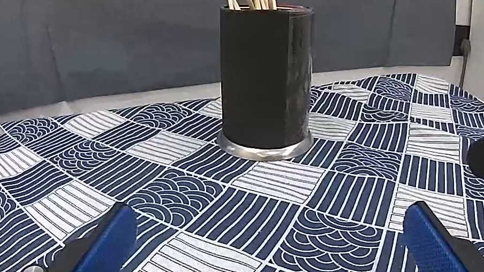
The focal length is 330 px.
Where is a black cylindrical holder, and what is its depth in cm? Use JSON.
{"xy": [266, 80], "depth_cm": 33.0}
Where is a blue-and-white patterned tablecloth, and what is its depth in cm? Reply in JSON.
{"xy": [249, 246], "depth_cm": 23.5}
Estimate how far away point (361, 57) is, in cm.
69.8
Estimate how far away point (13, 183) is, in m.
0.279
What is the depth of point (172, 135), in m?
0.414
